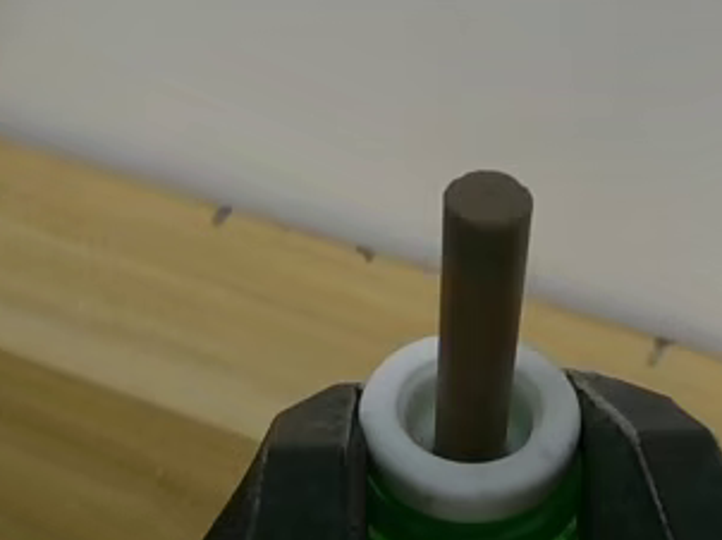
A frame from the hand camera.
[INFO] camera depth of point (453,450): 8.8 centimetres
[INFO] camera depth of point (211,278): 19.9 centimetres
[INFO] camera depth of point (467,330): 8.0 centimetres
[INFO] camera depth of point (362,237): 22.1 centimetres
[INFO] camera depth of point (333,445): 7.7 centimetres
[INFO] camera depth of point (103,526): 15.7 centimetres
